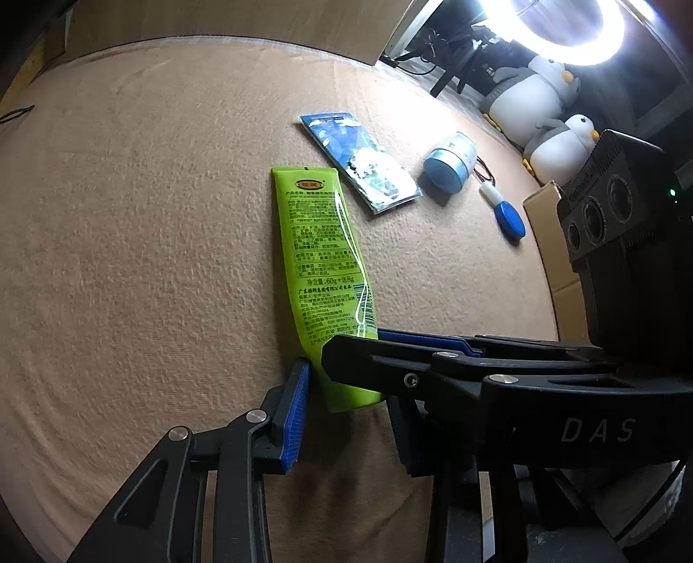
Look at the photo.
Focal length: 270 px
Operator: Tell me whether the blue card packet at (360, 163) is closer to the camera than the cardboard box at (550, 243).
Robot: Yep.
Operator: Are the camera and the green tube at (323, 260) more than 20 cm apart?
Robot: Nope.
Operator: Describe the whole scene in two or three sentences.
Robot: Black gripper jaws with blue pads are around a green packet covered in printed text, above a surface covered with a tan cloth. Behind it lie a blue and white packet, a light blue cylindrical container and a small blue and white object. At the top right are two penguin plush toys and a lit ring light, with part of a cardboard box below them.
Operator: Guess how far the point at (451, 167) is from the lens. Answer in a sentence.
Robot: Measured from the camera, the point at (451, 167) is 20.8 cm away.
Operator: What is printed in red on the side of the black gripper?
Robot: Nothing in red; the letters "DAS" are pale grey.
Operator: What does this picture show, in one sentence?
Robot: A black gripper marked "DAS" reaches around a green packet on a tan cloth, with a few blue items, penguin plush toys and a bright ring light beyond.
